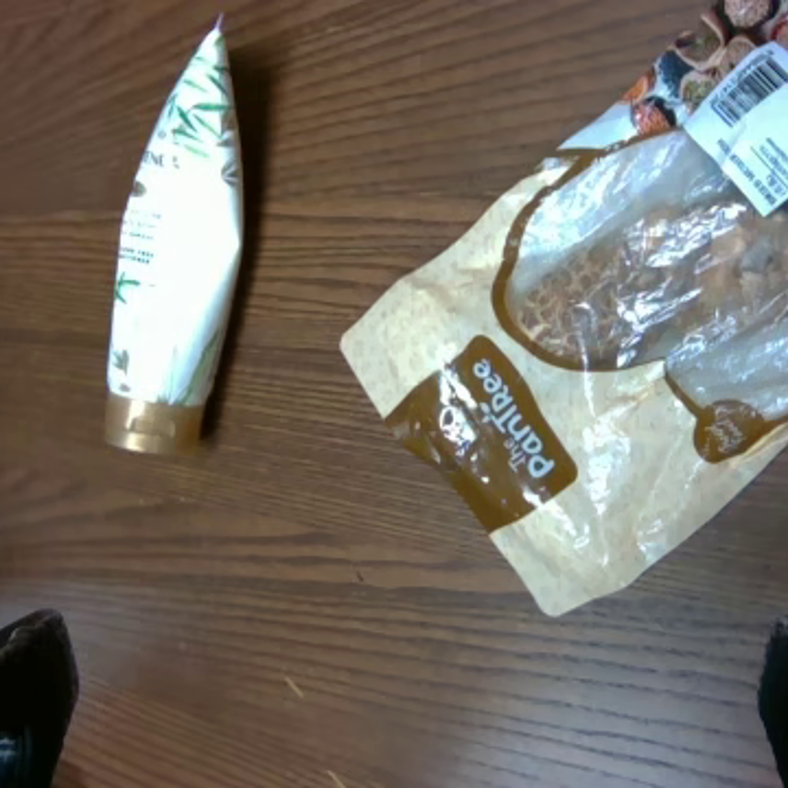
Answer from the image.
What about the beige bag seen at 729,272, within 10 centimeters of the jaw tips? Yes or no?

No

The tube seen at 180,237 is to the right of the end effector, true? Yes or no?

No

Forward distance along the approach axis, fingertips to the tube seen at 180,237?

27.1 centimeters

